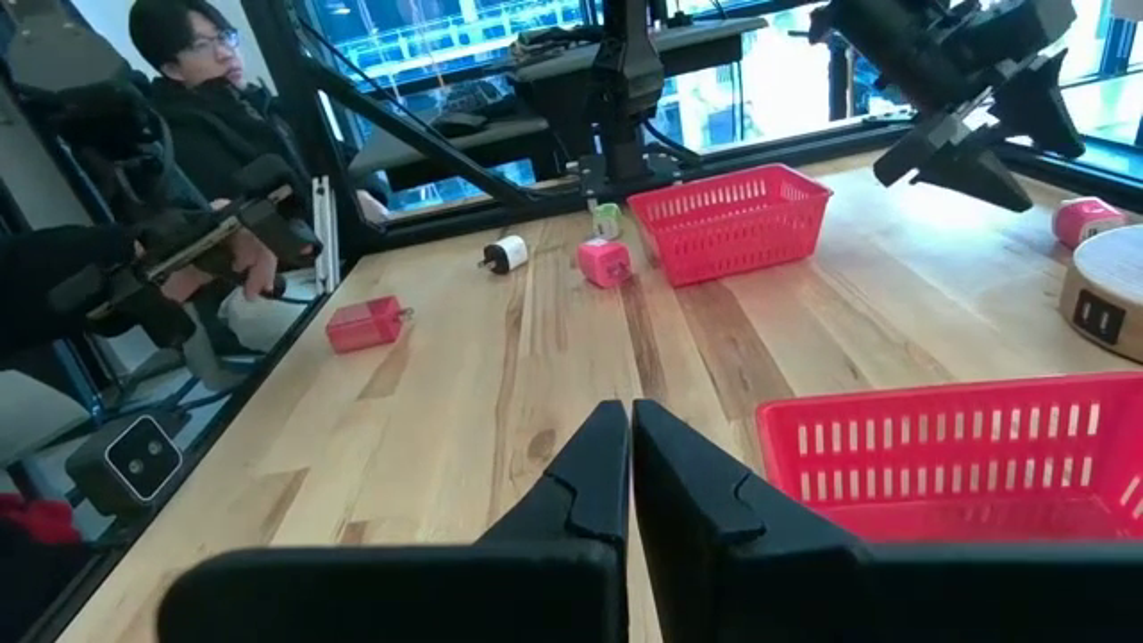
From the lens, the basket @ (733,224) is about 47 centimeters away.
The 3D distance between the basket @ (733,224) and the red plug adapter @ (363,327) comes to 33 centimeters.
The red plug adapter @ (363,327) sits 50 centimeters from the camera.
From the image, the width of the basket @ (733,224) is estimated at 15 centimeters.
